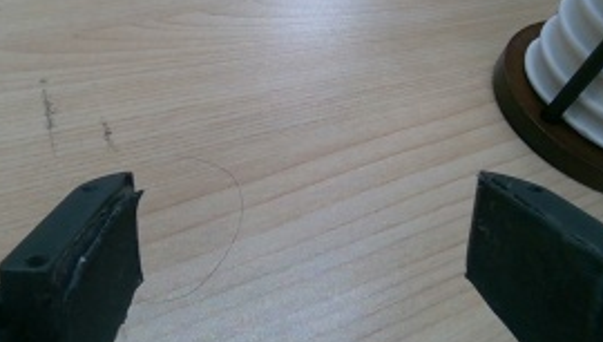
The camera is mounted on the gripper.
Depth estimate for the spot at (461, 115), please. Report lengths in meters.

0.227

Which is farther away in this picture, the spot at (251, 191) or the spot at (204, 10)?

spot at (204, 10)

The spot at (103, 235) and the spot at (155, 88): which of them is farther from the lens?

spot at (155, 88)

